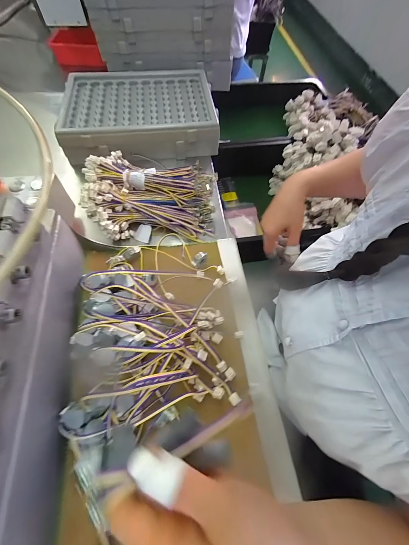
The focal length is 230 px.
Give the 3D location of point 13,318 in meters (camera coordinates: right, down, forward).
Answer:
(-0.170, 0.041, 0.203)

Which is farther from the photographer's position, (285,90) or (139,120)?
(285,90)

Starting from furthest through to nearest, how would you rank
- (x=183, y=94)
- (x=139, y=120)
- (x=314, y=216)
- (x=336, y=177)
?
(x=314, y=216), (x=183, y=94), (x=139, y=120), (x=336, y=177)

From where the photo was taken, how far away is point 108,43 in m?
0.688

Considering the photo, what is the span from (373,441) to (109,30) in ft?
3.447

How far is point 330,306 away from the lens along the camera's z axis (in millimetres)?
232

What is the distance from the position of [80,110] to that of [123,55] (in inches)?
10.71

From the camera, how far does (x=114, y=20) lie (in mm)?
644

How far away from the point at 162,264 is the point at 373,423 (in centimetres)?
33.6

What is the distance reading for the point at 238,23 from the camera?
3.312 ft

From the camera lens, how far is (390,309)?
17.6 centimetres

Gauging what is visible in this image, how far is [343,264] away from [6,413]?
34.6 cm

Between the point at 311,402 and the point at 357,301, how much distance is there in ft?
0.378

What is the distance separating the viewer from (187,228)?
1.651 ft

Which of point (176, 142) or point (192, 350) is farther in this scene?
point (176, 142)

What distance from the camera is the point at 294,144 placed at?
0.870 metres

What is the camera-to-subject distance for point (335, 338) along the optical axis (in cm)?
21.8

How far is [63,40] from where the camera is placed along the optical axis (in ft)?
2.667

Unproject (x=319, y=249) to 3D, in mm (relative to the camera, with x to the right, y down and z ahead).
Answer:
(140, -28, 278)

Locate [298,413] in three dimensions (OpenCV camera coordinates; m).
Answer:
(0.106, 0.158, 0.258)

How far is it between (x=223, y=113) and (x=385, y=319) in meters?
1.227

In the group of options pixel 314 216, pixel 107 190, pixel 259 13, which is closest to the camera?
pixel 107 190

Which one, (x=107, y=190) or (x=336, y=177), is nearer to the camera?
(x=336, y=177)
